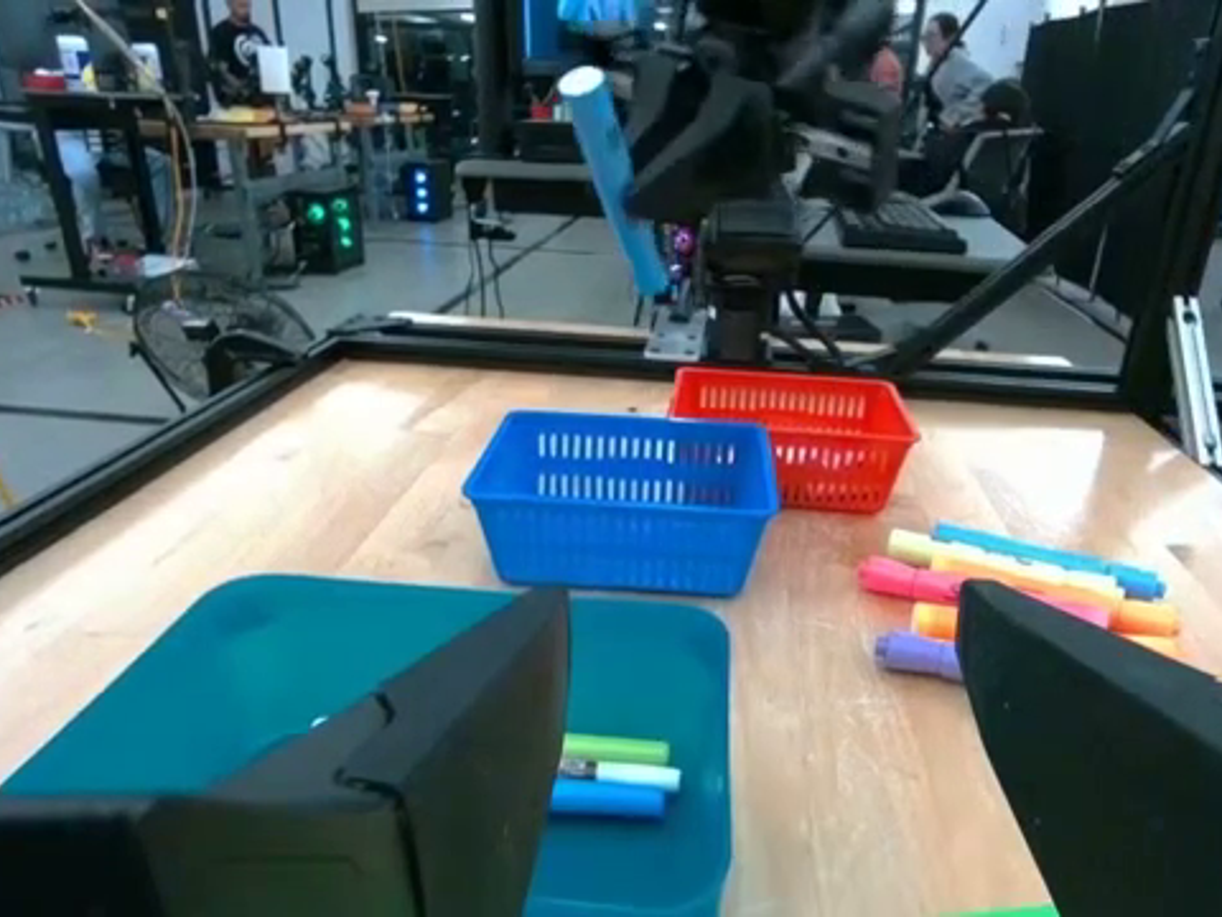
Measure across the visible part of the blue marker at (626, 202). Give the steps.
Physical size ~ 10.7 cm
Endpoints: (577, 68), (659, 293)
Apparent size = sqrt((659 - 577)**2 + (293 - 68)**2) = 239 px
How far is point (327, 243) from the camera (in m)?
3.936
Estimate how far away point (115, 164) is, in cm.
353.6
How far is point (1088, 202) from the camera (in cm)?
68.9
